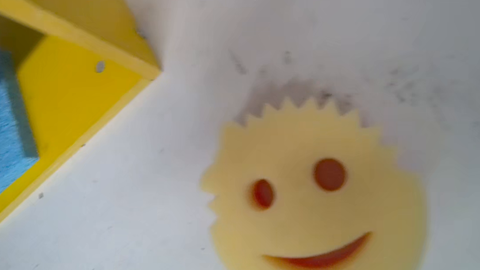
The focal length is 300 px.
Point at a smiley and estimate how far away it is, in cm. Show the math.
Position in the image: (316, 215)
Edge pixels: (211, 237), (419, 182)
Size in pixels = √((419 − 211)² + (237 − 182)²) = 215 px
Physical size ≈ 10.0 cm
Distance = focal length × physical size ÷ size in pixels = 300 × 10.0 ÷ 215 = 14.0 cm
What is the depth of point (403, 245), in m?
0.12
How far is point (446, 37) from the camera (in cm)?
15.6
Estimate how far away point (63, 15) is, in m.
0.16
